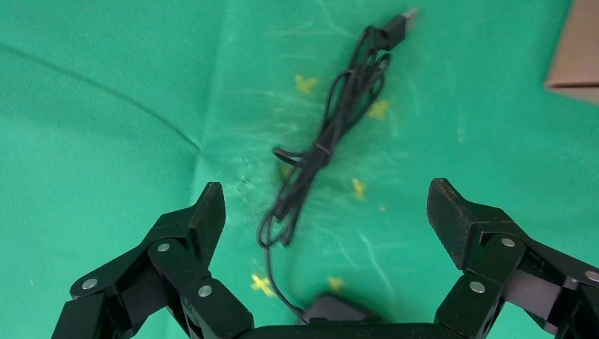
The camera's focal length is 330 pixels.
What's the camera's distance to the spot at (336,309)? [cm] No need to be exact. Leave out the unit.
27
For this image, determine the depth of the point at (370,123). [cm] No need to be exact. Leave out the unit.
25
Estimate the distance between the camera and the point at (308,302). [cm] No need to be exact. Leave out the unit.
28
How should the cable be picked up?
Grip it around the bundled middle
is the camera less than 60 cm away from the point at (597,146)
Yep.
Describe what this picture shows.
A bundled black cable lies on a green cloth with yellow marks, between the black fingers of a gripper, with part of a brown object at the upper right.
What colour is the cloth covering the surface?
Green
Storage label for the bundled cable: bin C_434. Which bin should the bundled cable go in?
The bundled cable should go in bin C_434.
